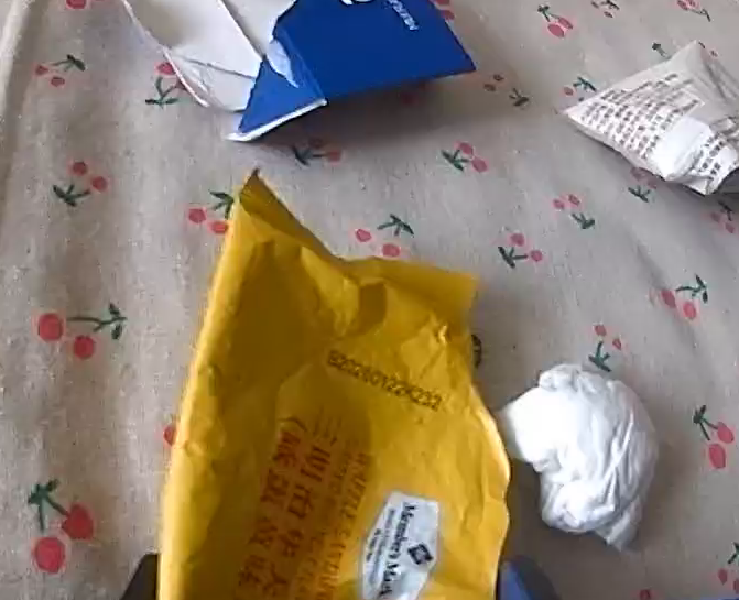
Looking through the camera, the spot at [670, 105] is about 19.0 centimeters away.
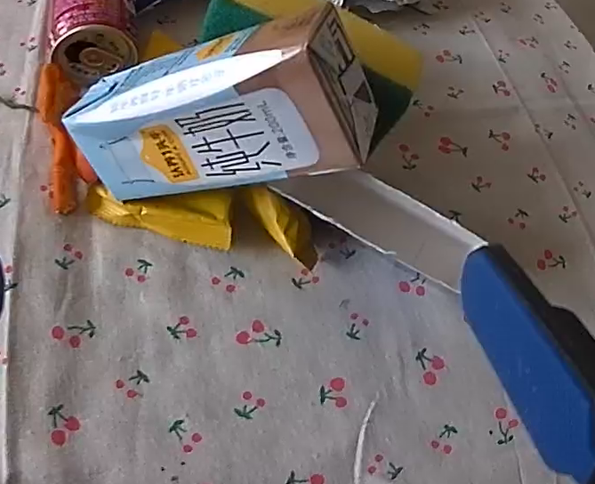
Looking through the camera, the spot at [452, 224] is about 21.1 centimeters away.
